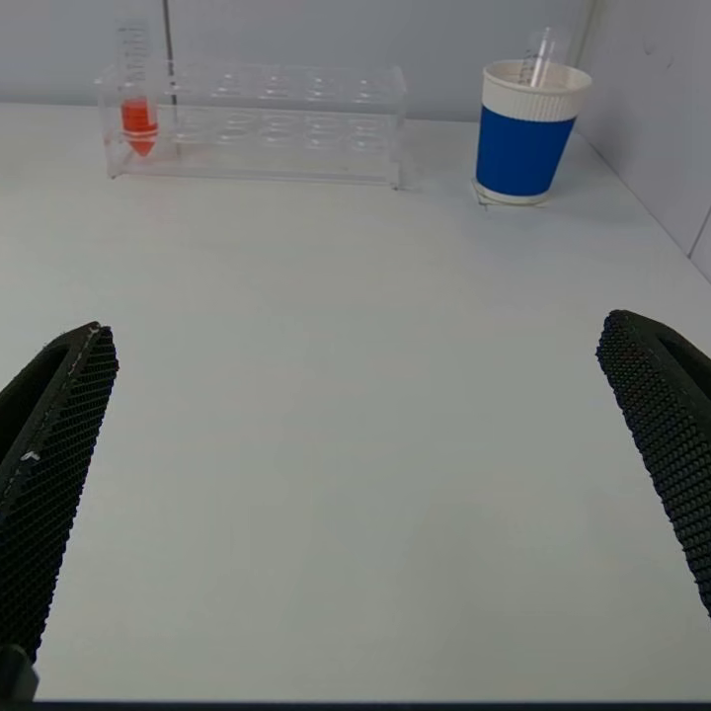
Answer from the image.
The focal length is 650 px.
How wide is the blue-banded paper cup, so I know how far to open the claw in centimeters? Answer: 6.3
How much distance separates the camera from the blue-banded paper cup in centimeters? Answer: 45.2
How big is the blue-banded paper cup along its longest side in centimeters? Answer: 8.9
